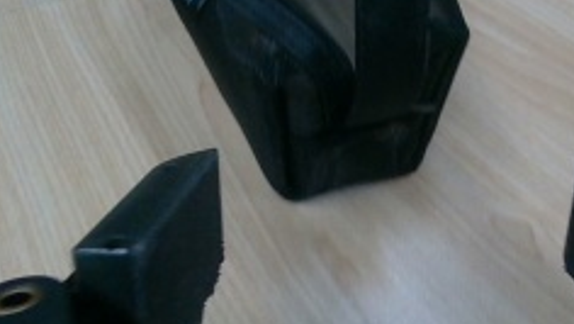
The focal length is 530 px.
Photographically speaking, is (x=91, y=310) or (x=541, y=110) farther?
(x=541, y=110)

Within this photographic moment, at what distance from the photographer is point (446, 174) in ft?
0.636

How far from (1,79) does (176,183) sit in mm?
186

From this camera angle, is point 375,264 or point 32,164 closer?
point 375,264

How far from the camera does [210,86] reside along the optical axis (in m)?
0.229

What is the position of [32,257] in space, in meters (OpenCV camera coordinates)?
(-0.082, 0.031, 0.181)

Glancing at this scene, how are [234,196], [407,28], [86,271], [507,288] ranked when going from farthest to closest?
[234,196] → [507,288] → [407,28] → [86,271]

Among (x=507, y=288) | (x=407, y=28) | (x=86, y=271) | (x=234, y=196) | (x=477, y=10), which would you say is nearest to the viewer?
(x=86, y=271)

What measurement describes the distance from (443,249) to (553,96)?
0.095m

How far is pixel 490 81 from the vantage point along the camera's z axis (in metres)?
0.224

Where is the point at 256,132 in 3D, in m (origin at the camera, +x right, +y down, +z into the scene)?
(-0.009, -0.010, 0.175)

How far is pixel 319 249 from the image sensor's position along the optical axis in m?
0.177

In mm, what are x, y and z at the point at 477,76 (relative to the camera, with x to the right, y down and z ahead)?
(85, -38, 227)

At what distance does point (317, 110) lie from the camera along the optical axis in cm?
15.6

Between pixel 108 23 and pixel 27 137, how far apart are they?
0.073 m

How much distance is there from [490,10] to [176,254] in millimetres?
231

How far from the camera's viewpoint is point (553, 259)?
0.556ft

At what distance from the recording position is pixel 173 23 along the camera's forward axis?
10.14 inches

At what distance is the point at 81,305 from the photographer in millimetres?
70

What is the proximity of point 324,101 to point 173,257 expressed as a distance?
0.276 ft

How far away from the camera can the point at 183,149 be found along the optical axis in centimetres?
20.7

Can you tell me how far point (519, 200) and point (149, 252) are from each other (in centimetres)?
15.4
